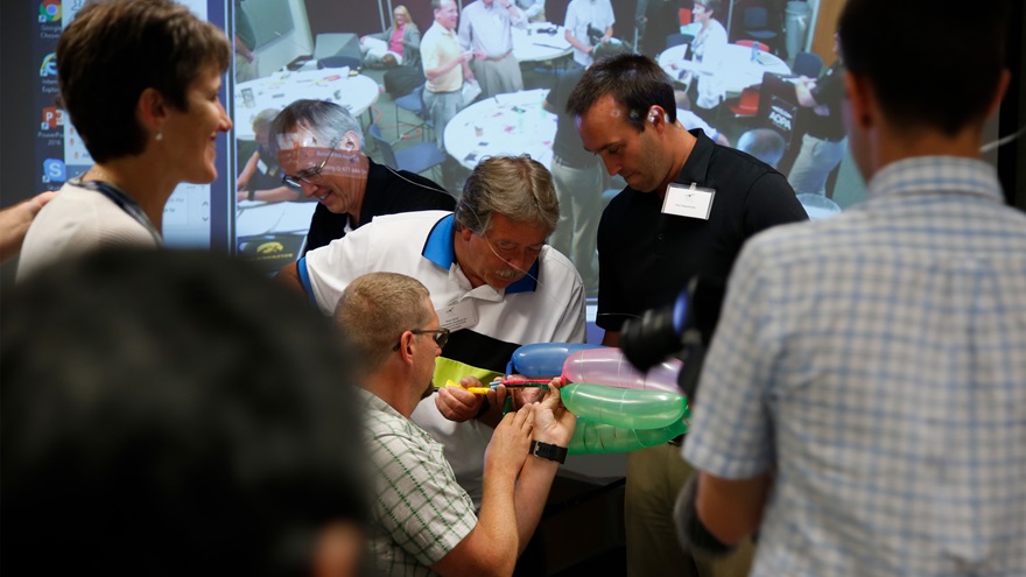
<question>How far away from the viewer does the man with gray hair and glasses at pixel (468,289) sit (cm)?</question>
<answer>307 cm</answer>
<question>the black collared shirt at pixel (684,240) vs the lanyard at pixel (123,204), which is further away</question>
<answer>the black collared shirt</answer>
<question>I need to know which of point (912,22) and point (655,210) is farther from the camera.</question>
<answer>point (655,210)</answer>
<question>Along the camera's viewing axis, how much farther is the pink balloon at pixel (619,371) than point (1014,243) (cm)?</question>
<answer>101 cm</answer>
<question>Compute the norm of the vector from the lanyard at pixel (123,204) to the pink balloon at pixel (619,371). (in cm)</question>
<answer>102 cm</answer>
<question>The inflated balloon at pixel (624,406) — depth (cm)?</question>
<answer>270 cm</answer>
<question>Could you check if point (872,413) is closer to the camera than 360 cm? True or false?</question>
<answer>true</answer>
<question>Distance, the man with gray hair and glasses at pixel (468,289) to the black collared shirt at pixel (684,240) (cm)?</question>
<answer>43 cm</answer>
